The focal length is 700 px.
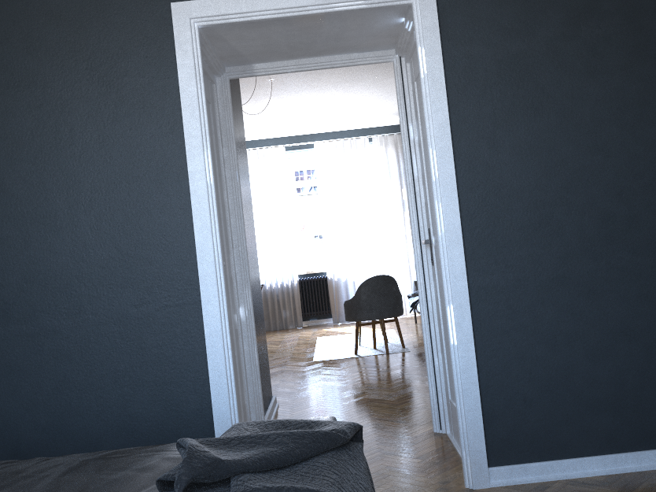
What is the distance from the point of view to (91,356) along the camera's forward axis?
3.11 m

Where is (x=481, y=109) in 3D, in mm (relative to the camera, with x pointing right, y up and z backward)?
(688, 609, -3105)

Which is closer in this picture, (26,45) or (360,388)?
(26,45)

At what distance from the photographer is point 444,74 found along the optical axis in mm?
3077

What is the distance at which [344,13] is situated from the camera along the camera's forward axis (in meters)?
3.33

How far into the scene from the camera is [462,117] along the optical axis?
10.2 ft

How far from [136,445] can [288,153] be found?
27.3 feet

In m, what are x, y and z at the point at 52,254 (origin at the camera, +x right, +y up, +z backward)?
(-1.23, -0.04, -3.11)

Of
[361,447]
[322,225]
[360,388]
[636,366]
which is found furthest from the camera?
[322,225]

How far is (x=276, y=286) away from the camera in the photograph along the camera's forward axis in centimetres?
1060

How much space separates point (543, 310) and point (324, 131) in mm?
8008

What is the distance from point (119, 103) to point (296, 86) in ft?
16.2

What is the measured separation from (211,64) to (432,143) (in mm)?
1373

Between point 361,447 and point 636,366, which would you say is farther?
point 636,366

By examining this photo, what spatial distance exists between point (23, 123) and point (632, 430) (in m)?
3.03

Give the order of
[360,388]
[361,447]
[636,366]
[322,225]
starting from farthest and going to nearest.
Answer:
1. [322,225]
2. [360,388]
3. [636,366]
4. [361,447]

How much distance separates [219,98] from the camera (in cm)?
403

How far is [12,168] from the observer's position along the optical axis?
3118 mm

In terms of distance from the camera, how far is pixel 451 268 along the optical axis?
307 cm

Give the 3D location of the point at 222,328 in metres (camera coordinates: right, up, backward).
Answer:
(-0.46, -0.36, -3.09)

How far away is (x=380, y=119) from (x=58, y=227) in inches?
308

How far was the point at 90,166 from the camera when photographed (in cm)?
312
